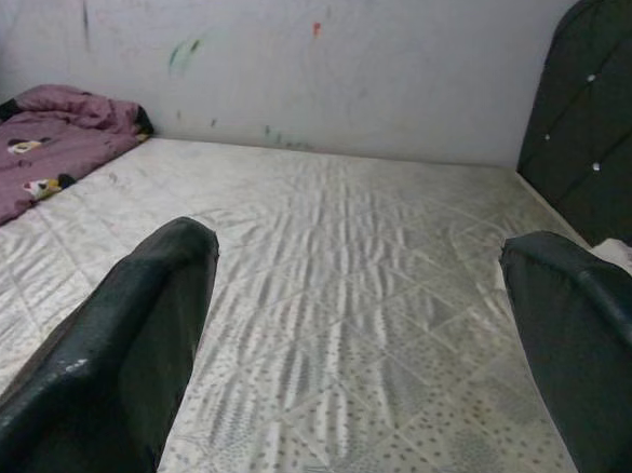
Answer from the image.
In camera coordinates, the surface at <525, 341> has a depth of 0.3 feet.
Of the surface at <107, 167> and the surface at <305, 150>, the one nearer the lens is the surface at <107, 167>.
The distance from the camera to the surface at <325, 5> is 4.3 feet.
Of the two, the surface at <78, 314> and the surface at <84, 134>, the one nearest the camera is the surface at <78, 314>.
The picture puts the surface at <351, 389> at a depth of 2.0 feet.
